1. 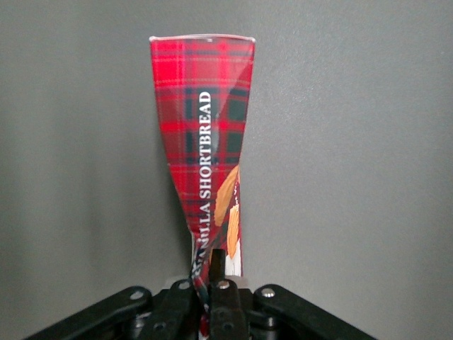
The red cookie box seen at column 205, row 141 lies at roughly 115mm from the camera.
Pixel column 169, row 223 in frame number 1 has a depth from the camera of 246mm.
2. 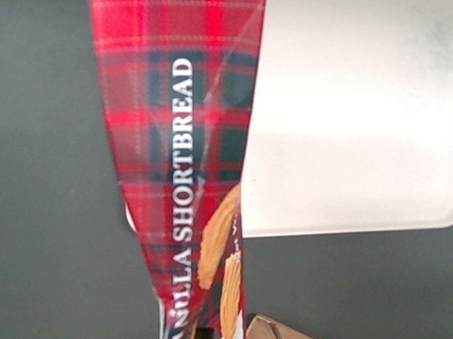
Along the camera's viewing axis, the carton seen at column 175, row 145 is 116mm out.
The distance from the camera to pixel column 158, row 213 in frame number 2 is 117mm.
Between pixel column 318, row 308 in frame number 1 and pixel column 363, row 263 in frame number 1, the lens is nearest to pixel column 318, row 308 in frame number 1.
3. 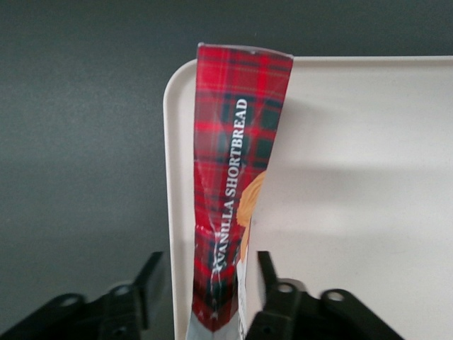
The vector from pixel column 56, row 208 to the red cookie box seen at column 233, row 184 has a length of 180mm.
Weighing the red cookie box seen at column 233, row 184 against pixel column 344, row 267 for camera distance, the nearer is the red cookie box seen at column 233, row 184.
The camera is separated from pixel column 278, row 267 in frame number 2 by 517mm.
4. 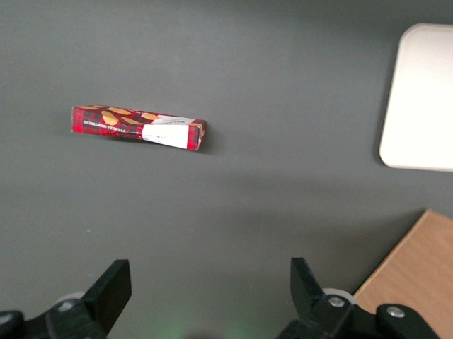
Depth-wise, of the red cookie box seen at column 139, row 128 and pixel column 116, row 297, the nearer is pixel column 116, row 297.
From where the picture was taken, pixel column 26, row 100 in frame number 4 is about 541mm away.
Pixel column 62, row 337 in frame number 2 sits 501mm from the camera.
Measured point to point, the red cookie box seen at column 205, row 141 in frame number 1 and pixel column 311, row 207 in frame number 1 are 163mm apart.
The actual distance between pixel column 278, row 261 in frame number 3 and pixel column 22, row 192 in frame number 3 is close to 218mm.
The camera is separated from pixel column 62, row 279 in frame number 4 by 643mm.
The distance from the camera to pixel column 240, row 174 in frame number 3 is 117mm.
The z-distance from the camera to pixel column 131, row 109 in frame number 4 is 539mm.
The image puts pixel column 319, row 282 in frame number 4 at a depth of 641mm.
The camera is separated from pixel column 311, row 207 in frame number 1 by 248mm.
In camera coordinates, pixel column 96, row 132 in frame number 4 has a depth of 453mm.
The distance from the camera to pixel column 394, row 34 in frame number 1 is 227mm.
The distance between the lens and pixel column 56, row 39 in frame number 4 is 512mm.
